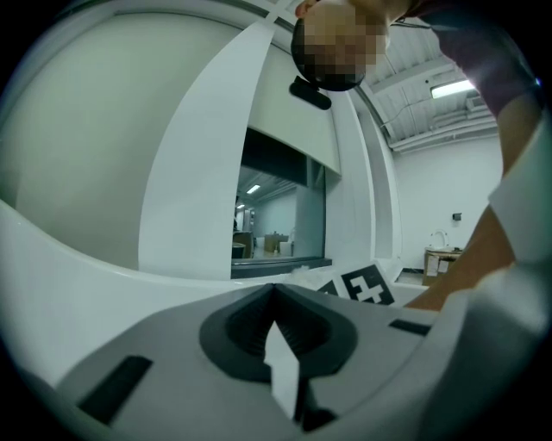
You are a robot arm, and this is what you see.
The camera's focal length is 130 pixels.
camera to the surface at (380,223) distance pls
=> Around 119.9 cm.
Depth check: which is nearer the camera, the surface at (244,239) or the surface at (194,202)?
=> The surface at (194,202) is nearer the lens.
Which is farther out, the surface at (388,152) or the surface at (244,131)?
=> The surface at (388,152) sits farther back.
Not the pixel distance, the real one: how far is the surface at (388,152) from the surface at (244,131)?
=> Close to 264.1 cm.
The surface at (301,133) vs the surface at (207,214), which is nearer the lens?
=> The surface at (207,214).
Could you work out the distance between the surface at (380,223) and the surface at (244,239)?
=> Estimated: 192.8 cm.
